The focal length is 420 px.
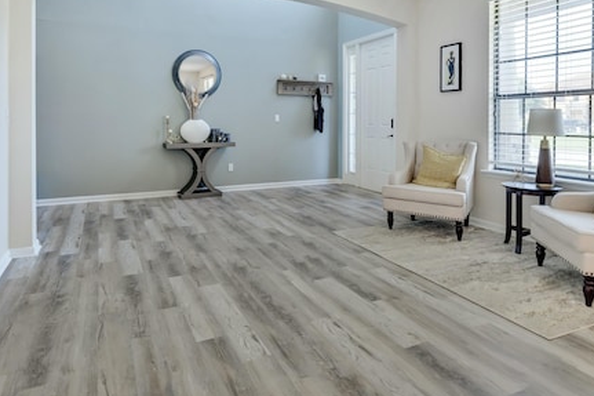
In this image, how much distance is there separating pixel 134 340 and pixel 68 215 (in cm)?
332

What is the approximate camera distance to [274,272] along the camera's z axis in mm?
3001

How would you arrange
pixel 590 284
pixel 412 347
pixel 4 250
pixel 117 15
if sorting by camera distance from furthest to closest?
1. pixel 117 15
2. pixel 4 250
3. pixel 590 284
4. pixel 412 347

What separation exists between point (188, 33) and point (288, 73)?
168cm

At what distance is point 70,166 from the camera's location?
553 cm

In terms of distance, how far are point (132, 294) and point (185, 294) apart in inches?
12.7

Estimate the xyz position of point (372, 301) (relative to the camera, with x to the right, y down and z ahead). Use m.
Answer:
(0.44, 0.60, 2.54)

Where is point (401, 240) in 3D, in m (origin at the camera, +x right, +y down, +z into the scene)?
(0.91, 0.37, 3.78)

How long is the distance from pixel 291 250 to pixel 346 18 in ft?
15.7

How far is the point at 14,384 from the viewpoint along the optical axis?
5.59 feet

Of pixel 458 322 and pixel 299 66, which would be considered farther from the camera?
pixel 299 66

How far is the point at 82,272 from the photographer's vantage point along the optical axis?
117 inches

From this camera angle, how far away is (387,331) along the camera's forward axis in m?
2.18

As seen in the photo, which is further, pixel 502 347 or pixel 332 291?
pixel 332 291

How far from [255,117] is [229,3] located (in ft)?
5.79

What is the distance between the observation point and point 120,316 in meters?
2.32

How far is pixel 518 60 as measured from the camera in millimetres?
3908

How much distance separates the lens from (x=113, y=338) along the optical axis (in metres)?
2.08

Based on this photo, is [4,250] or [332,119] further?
[332,119]

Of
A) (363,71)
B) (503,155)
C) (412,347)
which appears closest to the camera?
(412,347)

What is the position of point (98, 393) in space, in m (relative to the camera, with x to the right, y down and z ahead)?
(-0.77, 0.75, 1.66)

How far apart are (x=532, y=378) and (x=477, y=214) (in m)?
2.85

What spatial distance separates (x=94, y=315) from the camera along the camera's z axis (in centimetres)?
233
